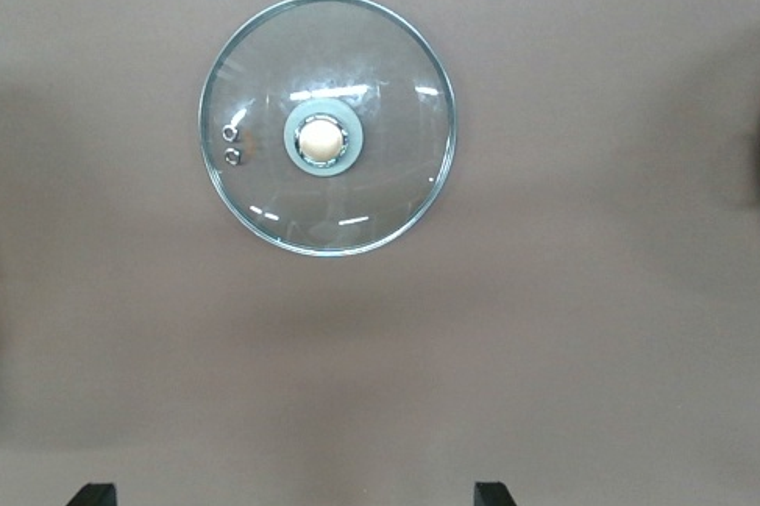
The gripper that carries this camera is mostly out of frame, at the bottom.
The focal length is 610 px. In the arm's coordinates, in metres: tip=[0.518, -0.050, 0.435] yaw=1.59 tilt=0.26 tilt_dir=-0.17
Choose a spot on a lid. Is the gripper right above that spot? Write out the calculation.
Lid: pixel (328, 105)
Spot straight below the gripper: (347, 176)
Offset right in the image ≈ -0.017 m
Offset up in the image ≈ 0.067 m
Image right, in the arm's axes = (cos(yaw), sin(yaw)) = (cos(1.59), sin(1.59)) = (-0.019, 1.000)
Image up, in the arm's axes = (-sin(yaw), cos(yaw)) = (-1.000, -0.019)
Move = offset right × image right + offset up × image up = -0.017 × (-0.019, 1.000) + 0.067 × (-1.000, -0.019) = (-0.067, -0.018) m
Target = tip + move = (0.518, -0.050) + (-0.067, -0.018) = (0.451, -0.068) m
Distance to move = √((-0.067)² + (-0.018)²) = 0.069 m
Lined up (within 0.02 m)? 0.069 ≥ 0.02, so no
